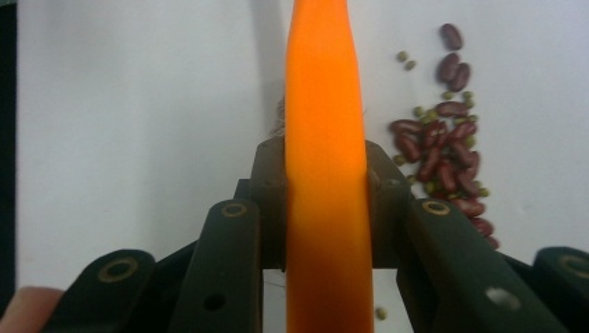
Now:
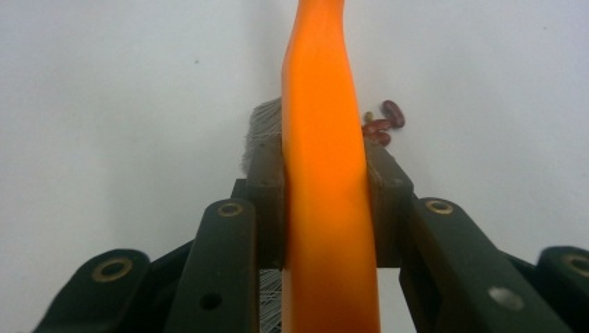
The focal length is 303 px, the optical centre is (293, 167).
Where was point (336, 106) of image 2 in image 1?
moved
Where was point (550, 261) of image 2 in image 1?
on the gripper
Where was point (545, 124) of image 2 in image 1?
out of view
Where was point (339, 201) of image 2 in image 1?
moved
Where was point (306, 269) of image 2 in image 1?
moved
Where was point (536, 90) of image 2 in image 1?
out of view
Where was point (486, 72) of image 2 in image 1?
out of view
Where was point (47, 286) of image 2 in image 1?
out of view
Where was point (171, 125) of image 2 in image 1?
hidden
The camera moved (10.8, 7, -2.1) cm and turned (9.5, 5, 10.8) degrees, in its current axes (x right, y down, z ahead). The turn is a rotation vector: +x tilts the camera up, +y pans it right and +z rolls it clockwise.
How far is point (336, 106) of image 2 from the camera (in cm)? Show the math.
In image 1: it moved, so can't triangulate
Estimated depth ≈ 8.4 cm
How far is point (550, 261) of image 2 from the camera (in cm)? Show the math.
In image 1: it moves with the camera, so can't triangulate
Estimated depth ≈ 5.8 cm
